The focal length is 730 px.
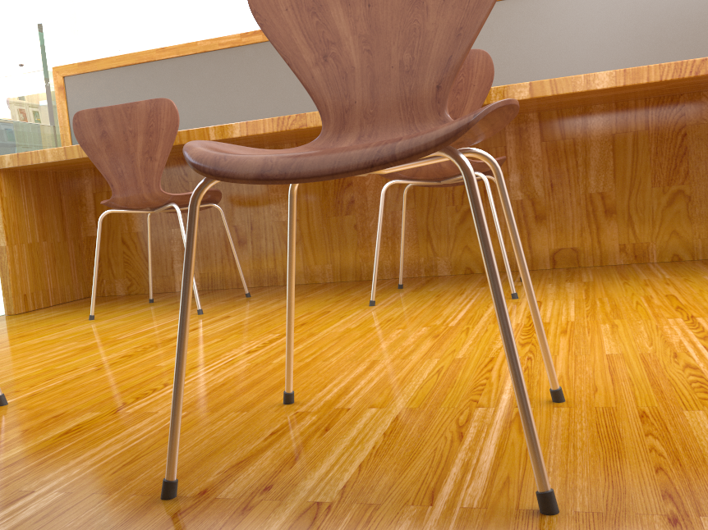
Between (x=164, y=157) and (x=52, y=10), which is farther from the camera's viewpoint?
(x=52, y=10)

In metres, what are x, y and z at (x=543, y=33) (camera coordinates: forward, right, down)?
(2.58, 0.67, -0.82)

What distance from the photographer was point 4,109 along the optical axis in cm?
631

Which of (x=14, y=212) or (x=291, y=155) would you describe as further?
(x=14, y=212)

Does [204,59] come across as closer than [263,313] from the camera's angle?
No

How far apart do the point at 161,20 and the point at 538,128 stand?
9.59m

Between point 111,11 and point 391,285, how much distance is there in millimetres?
9812

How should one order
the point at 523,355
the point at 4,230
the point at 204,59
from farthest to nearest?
the point at 204,59, the point at 4,230, the point at 523,355

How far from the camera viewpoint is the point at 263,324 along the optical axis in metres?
1.97

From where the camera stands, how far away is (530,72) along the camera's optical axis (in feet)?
8.55

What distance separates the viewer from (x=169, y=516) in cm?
75

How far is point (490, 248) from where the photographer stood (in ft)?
2.29

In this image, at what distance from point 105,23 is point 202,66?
29.2 ft

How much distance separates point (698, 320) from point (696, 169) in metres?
1.14

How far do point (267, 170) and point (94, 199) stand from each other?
2610 millimetres

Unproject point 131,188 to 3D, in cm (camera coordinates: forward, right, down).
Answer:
(235, -72, -25)

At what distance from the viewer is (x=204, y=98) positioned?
298cm

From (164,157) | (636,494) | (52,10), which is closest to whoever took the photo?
(636,494)

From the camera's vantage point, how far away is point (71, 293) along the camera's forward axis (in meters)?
3.08

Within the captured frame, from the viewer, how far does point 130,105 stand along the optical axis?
227 centimetres

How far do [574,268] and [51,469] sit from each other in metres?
2.02

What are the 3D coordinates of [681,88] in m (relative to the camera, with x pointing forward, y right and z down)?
(2.25, 1.01, -0.54)

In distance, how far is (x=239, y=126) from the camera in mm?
2415
